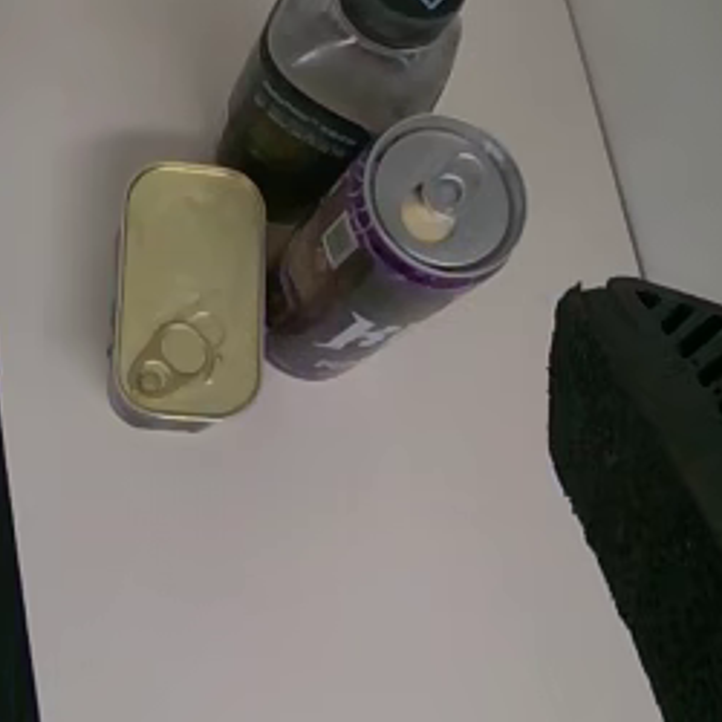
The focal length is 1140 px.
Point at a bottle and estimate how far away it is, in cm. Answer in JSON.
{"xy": [356, 47], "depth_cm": 37.9}
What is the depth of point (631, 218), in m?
0.549
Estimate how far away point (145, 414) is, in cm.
42.2
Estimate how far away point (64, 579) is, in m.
0.435
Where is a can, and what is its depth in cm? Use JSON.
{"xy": [423, 220], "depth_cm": 35.2}
